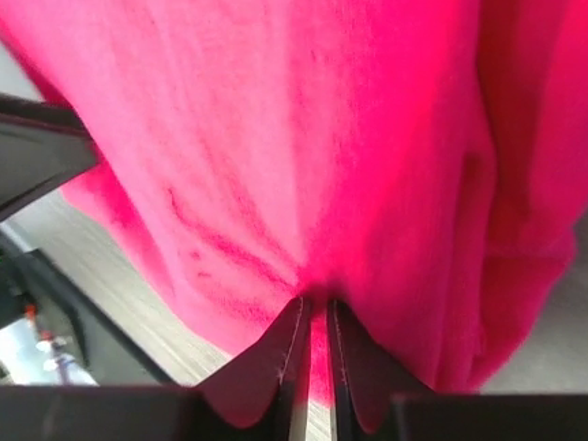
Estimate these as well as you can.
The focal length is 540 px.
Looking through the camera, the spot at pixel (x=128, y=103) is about 17.2 cm away.
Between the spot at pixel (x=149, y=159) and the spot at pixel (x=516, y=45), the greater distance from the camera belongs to the spot at pixel (x=149, y=159).
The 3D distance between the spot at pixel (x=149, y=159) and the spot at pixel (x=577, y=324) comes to 13.5 cm.
